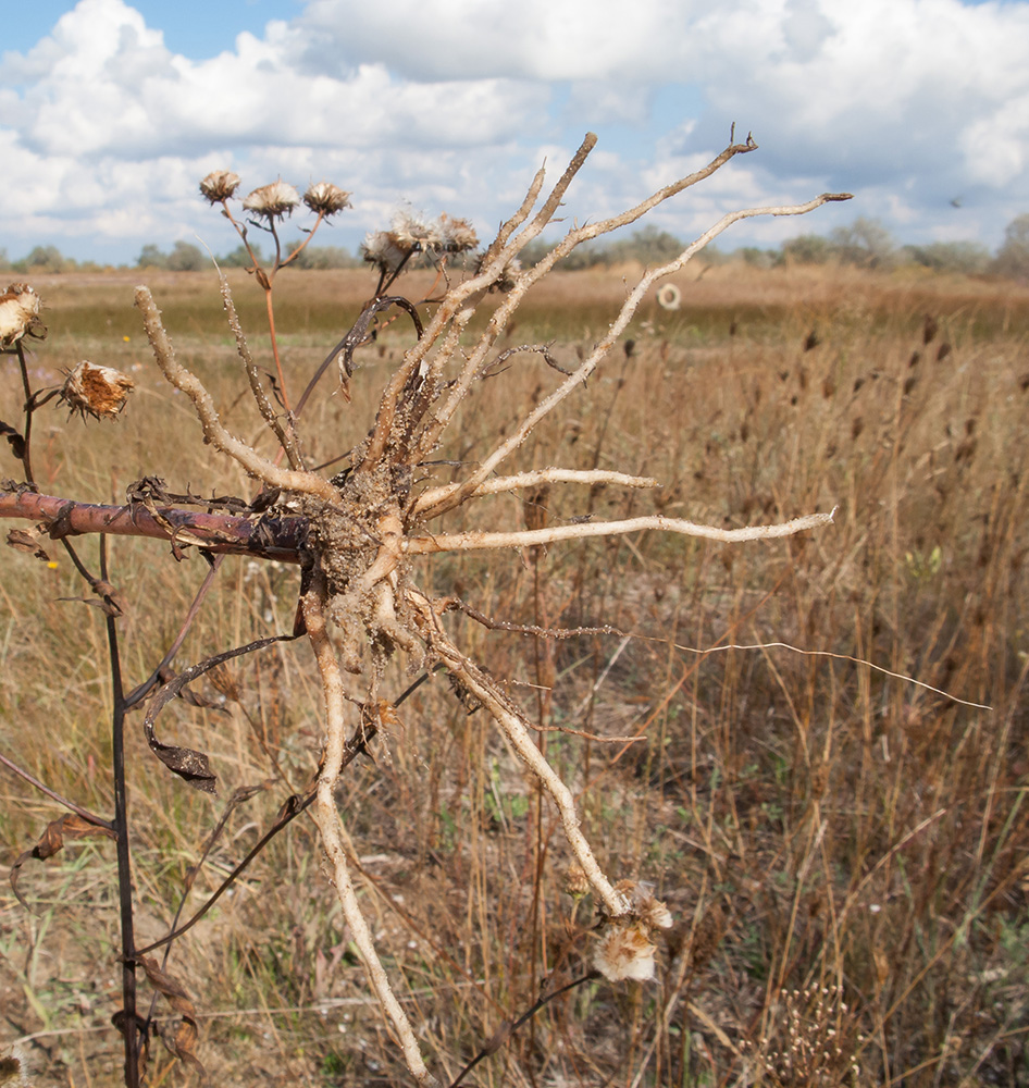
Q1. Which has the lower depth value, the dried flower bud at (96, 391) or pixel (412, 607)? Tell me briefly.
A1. Going with the dried flower bud at (96, 391).

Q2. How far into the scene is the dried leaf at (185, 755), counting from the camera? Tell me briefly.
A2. Roughly 0.303 meters.

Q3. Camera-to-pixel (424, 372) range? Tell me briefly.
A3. 0.334 meters from the camera.

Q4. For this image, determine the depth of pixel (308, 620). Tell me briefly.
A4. 0.321 meters, roughly.

